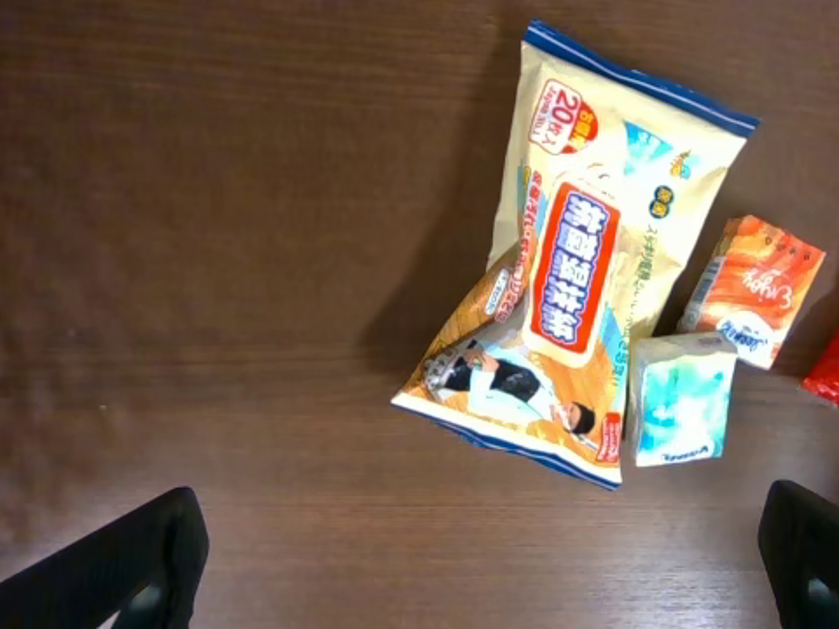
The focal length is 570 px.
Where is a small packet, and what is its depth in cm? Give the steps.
Position in the image: (755, 282)
Opposite edges: (729, 337), (781, 228)
Size in pixels = √((781 − 729)² + (337 − 228)²) = 121 px
True size ≈ 6.8 cm
Depth = focal length × true size ÷ size in pixels = 570 × 6.8 ÷ 121 = 32.0 cm
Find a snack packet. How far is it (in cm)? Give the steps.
Position in the image: (623, 142)
Opposite edges: (500, 448), (642, 75)
Size in pixels = √((642 − 500)² + (448 − 75)²) = 399 px
True size ≈ 21.7 cm
Depth = focal length × true size ÷ size in pixels = 570 × 21.7 ÷ 399 = 31.0 cm
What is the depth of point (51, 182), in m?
0.31
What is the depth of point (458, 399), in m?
0.30
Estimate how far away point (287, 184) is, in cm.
31.8
